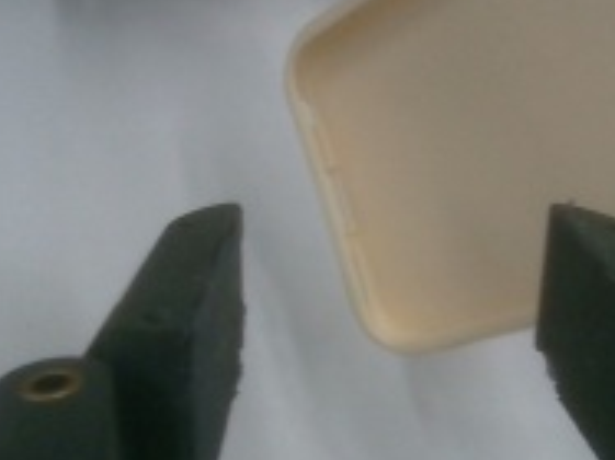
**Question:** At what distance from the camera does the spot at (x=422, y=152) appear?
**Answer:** 15.6 centimetres.

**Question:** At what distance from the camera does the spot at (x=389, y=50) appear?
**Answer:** 16.1 centimetres.

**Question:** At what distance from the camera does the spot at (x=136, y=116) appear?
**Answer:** 24.2 centimetres.

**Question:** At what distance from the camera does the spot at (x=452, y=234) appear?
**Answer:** 15.1 centimetres.

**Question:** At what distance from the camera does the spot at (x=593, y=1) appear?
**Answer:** 13.2 centimetres.

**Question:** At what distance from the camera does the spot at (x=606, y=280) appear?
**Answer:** 8.2 centimetres.

